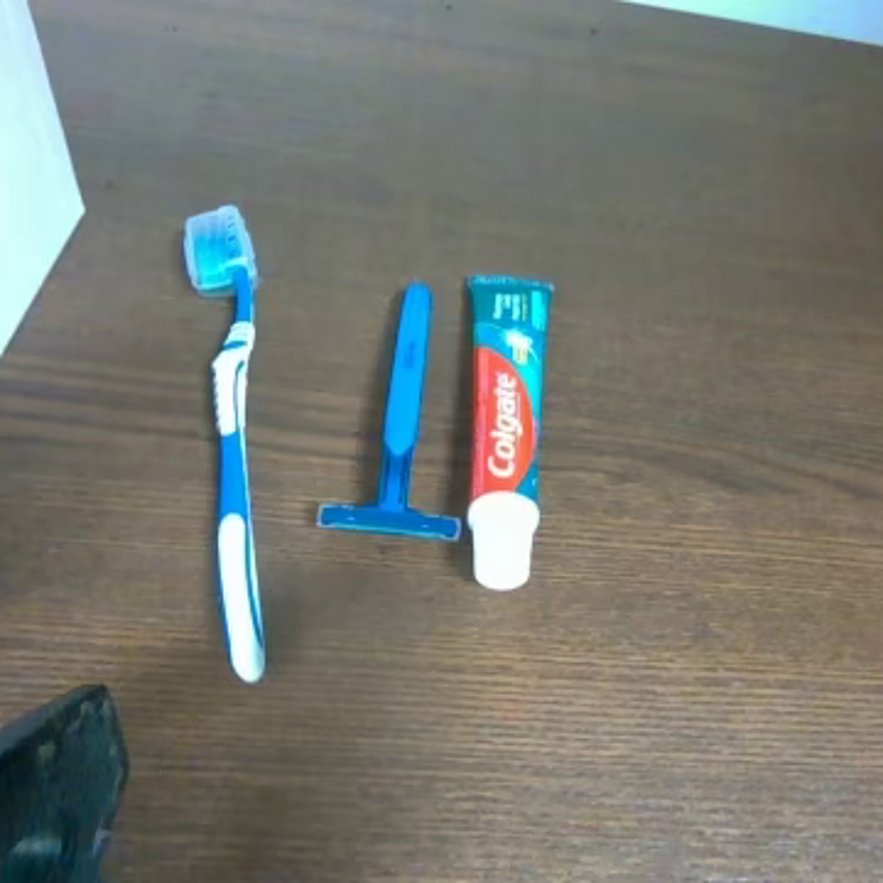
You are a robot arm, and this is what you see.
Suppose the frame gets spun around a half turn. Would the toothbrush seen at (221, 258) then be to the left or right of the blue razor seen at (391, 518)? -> Right
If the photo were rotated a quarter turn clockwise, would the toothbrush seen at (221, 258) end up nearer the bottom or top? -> Top
